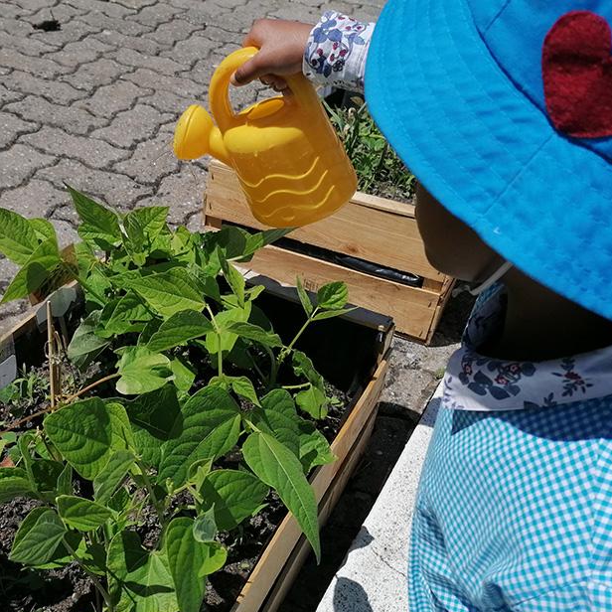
The real-world width of the yellow watering can is close to 0.10 m.
distance from the yellow watering can at (272, 147) to the wooden planter box at (347, 254) is roughly 0.54 m
